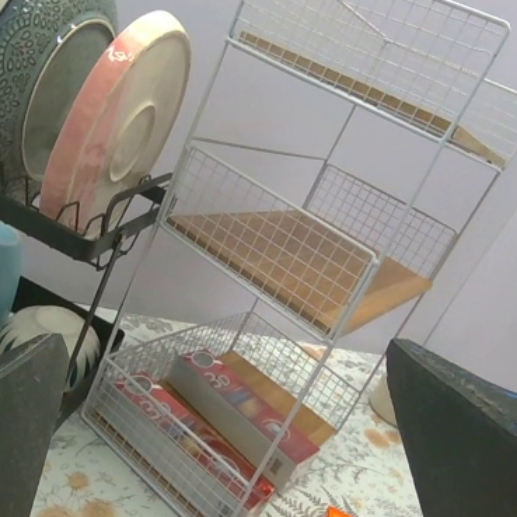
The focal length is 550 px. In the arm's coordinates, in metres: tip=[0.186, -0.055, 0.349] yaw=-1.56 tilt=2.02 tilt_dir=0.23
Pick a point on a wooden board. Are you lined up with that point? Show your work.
Wooden board: pixel (289, 254)
Going straight down, the gripper lands: below the picture
Error right in the picture ~ 0.091 m
Error up in the picture ~ 0.367 m
Picture right, in the arm's axes = (cos(yaw), sin(yaw)) = (cos(-1.56), sin(-1.56)) = (0.011, -1.000)
Picture up, in the arm's axes = (-sin(yaw), cos(yaw)) = (1.000, 0.011)
Move = error right * picture right + error up * picture up = 0.091 * (0.011, -1.000) + 0.367 * (1.000, 0.011) = (0.368, -0.087) m
Goal = tip + move = (0.186, -0.055) + (0.368, -0.087) = (0.554, -0.142) m
Distance to move = sqrt(0.368**2 + (-0.087)**2) = 0.378 m
Lined up (within 0.02 m)? 0.378 >= 0.02, so no
